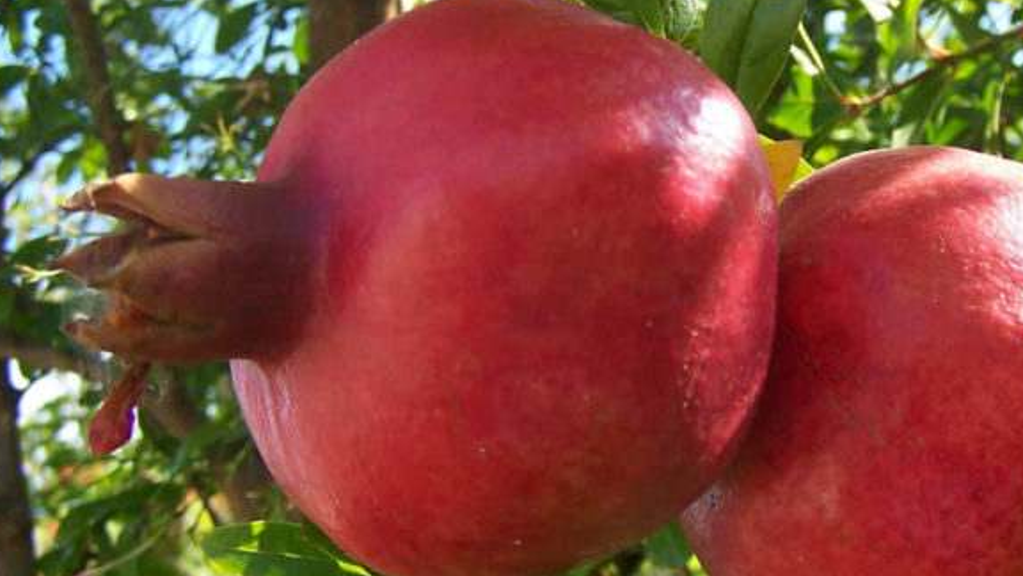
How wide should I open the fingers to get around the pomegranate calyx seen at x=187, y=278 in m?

0.034 m

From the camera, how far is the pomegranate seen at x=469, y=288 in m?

0.291 m

